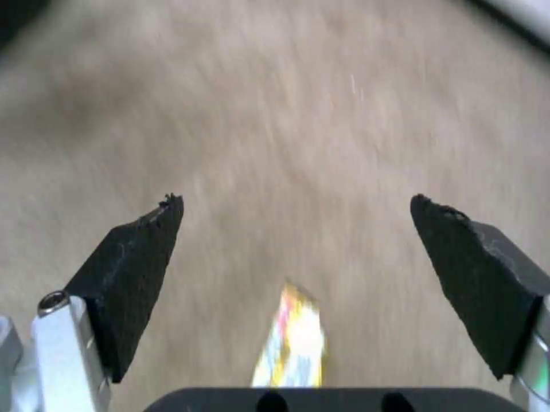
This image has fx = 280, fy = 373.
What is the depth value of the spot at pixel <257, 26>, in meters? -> 0.621 meters from the camera.
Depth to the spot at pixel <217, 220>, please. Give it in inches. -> That's 16.3 inches.
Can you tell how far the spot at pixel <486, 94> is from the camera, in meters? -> The spot at pixel <486, 94> sits about 0.666 meters away.
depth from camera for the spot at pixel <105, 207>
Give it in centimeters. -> The camera is 39.2 centimeters from the spot at pixel <105, 207>.
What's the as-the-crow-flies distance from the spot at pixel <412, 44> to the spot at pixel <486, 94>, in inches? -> 7.7 inches
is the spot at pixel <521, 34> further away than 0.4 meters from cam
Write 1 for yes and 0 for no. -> 1
